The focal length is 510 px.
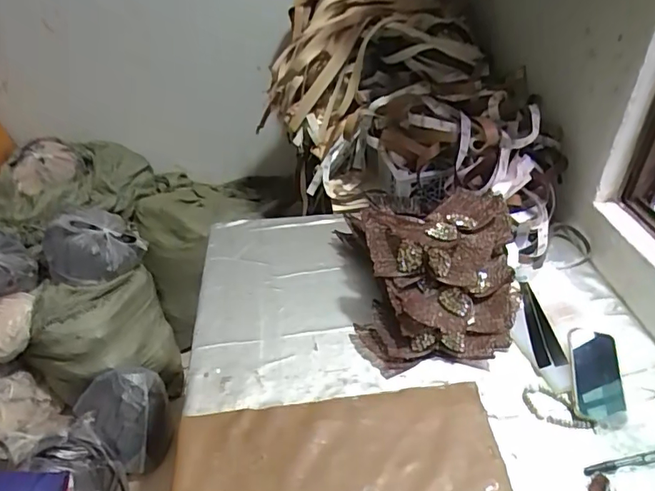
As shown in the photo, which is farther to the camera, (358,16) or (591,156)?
(358,16)

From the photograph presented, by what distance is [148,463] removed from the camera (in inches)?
54.83

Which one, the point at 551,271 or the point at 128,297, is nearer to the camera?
the point at 551,271

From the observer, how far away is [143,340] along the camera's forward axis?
5.088 ft

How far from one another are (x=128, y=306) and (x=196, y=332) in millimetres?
768

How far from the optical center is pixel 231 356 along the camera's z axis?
2.818ft

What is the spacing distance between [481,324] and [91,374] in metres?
1.160

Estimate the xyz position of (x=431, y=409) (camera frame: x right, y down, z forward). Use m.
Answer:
(0.157, 0.250, 0.758)

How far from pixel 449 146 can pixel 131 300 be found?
1.075 m

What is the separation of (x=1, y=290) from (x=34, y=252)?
0.190 metres

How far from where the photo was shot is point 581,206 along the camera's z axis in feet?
3.537

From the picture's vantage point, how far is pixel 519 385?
784mm

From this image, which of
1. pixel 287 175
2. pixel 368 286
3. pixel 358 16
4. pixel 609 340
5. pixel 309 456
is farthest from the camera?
pixel 287 175

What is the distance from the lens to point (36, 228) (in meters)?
1.612

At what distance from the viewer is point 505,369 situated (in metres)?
0.812

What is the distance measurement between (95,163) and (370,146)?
1117 mm

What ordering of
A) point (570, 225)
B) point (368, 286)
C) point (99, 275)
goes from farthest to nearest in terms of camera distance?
1. point (99, 275)
2. point (570, 225)
3. point (368, 286)

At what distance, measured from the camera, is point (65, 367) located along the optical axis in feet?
4.853

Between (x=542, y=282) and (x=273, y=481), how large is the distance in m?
0.598

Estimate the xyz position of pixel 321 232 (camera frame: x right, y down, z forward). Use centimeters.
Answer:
(-1.2, -2.9, 113.5)

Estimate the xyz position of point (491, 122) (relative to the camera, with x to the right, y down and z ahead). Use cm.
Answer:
(35.1, -26.4, 108.6)

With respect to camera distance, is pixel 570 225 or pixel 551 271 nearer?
pixel 551 271

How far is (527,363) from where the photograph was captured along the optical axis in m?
0.814
